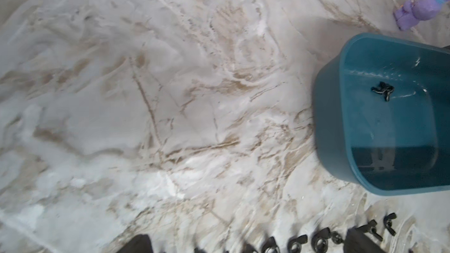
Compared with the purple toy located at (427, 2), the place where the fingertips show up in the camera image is lower.
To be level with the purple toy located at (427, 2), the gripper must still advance 11.2 inches.
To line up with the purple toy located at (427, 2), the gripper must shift right.
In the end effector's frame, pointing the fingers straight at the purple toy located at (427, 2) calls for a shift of 10.1 inches to the right and 3.7 inches up.
